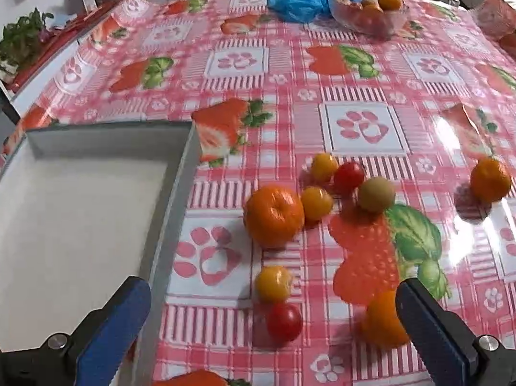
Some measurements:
If the picture were mirrored top-to-bottom, would the small red tomato seen at column 283, row 319 then sit nearer the bottom edge than the orange seen at column 272, row 213?
[1] no [2] yes
[1] no
If someone viewed this photo upside down, would the orange seen at column 272, row 213 look higher than the small red tomato seen at column 283, row 319 to them?
[1] no [2] yes
[1] no
Would the grey-walled white tray seen at column 86, row 207 mostly fit inside a crop of the image's left half?
[1] yes [2] no
[1] yes
